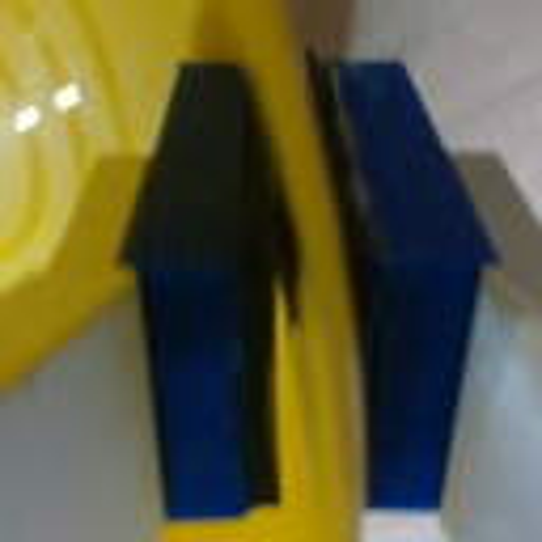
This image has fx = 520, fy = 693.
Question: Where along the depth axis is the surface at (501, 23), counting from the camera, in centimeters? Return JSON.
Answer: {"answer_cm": 11.4}

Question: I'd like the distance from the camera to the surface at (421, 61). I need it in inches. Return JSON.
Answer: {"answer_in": 4.6}

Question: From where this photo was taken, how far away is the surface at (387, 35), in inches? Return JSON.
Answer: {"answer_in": 4.6}

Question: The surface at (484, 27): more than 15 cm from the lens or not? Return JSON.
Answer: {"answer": false}

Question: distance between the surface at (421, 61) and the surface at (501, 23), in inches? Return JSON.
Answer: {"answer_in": 0.7}

